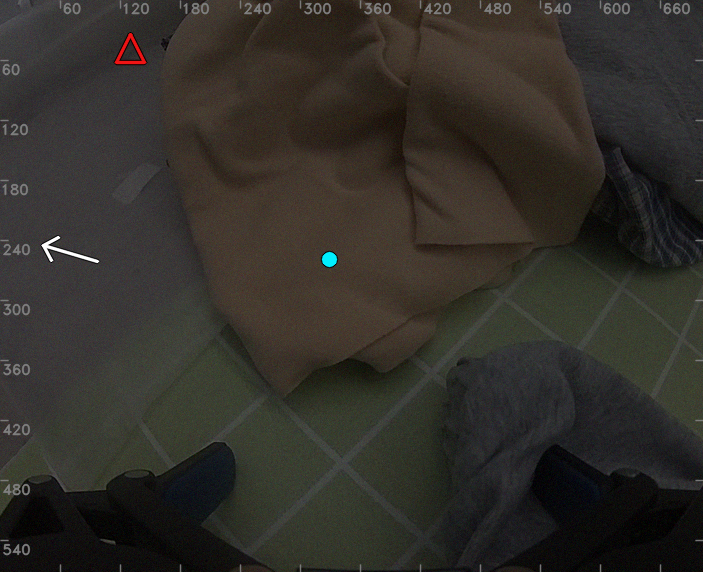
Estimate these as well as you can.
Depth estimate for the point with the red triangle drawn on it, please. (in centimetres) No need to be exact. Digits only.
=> 34
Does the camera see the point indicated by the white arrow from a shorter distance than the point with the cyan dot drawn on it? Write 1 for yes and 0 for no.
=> 0
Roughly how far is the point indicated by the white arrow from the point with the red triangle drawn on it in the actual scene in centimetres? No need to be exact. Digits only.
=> 23
